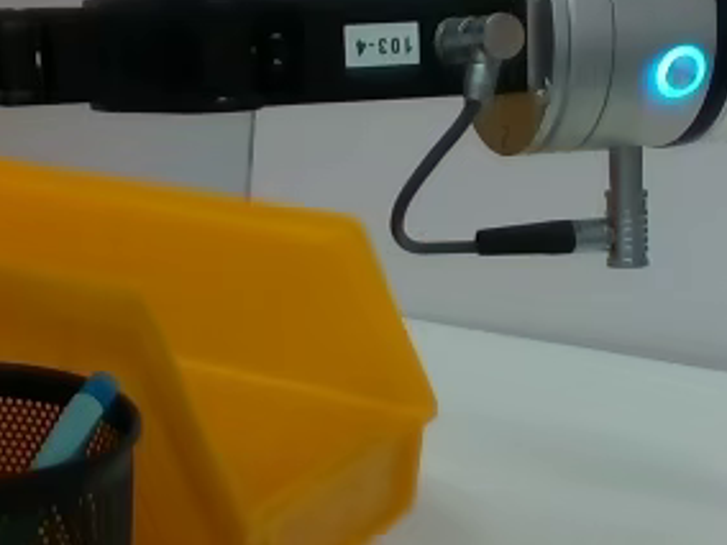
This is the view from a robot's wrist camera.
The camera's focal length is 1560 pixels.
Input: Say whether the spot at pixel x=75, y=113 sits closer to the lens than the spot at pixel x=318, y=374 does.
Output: No.
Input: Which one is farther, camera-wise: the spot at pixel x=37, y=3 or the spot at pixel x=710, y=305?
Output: The spot at pixel x=710, y=305.
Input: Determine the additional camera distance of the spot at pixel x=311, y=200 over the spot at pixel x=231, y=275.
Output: 36.1cm.
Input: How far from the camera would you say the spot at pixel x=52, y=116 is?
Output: 69.8cm.
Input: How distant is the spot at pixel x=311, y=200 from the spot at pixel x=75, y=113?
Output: 21.5cm.
